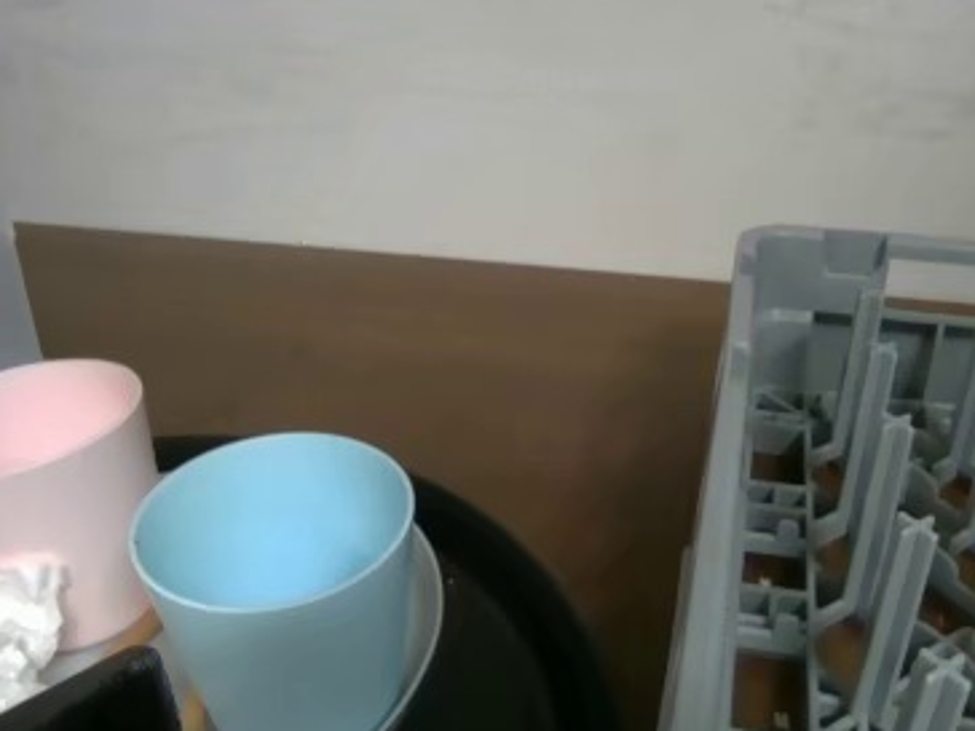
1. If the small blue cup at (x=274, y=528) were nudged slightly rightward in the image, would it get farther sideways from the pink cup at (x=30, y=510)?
yes
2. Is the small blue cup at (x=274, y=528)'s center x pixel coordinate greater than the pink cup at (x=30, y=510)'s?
yes
